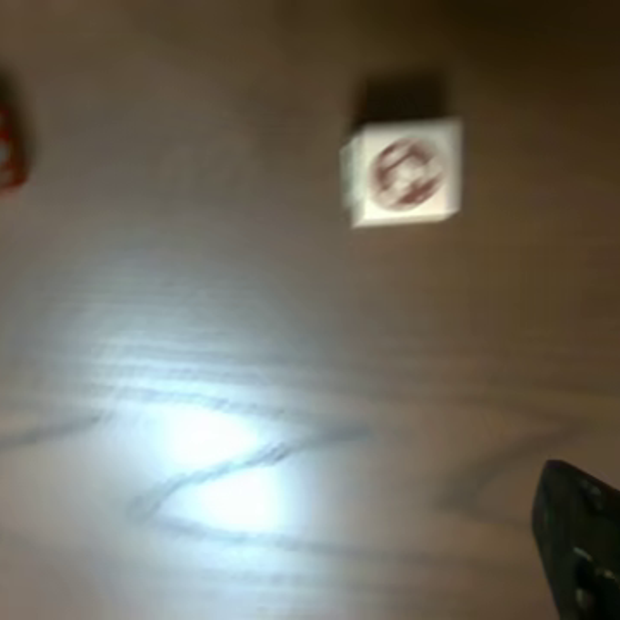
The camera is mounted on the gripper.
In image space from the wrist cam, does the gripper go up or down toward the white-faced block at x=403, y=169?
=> up
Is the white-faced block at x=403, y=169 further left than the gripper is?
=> no
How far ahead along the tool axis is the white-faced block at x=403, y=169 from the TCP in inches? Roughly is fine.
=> 4
